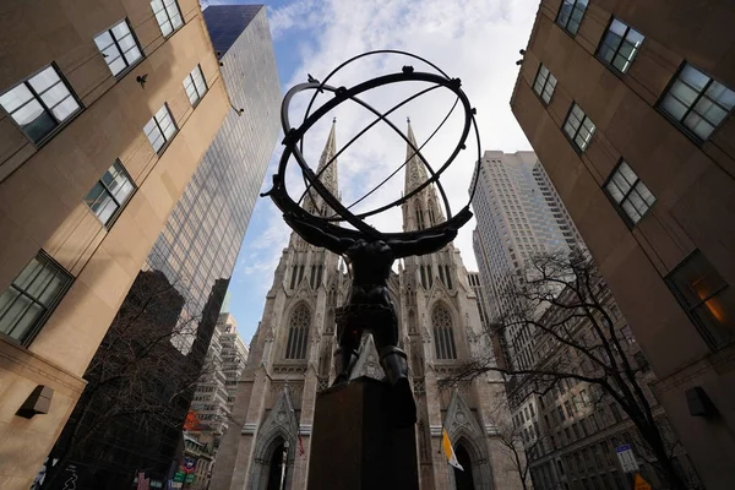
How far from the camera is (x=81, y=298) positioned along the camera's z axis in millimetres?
10273

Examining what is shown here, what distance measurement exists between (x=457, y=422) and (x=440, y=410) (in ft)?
5.39

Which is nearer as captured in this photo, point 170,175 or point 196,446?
point 170,175

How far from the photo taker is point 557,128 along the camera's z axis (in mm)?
14484

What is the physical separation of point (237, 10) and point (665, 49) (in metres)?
79.7

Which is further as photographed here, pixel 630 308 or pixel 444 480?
pixel 444 480

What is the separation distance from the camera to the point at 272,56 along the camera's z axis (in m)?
75.7

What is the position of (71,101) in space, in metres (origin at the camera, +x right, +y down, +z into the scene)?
(-8.22, -4.00, 9.73)

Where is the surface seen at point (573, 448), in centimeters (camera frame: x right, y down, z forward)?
(2306, 2278, 3909)

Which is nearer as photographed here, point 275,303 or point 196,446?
point 275,303

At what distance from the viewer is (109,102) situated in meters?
10.9

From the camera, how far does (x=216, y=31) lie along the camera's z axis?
5841 centimetres

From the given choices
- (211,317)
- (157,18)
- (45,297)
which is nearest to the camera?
(45,297)

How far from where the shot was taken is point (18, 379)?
843cm

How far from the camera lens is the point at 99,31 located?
1039 centimetres

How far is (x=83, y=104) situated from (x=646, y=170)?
16.2 meters

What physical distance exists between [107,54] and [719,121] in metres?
16.8

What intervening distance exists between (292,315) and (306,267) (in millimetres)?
6003

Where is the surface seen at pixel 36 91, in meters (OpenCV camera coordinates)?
(-8.21, -3.81, 8.67)

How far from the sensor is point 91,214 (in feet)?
34.4

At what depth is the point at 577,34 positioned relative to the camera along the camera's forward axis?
13.1 m

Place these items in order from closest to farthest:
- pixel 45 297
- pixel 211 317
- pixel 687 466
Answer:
pixel 45 297, pixel 687 466, pixel 211 317

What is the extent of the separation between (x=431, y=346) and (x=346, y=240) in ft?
99.2
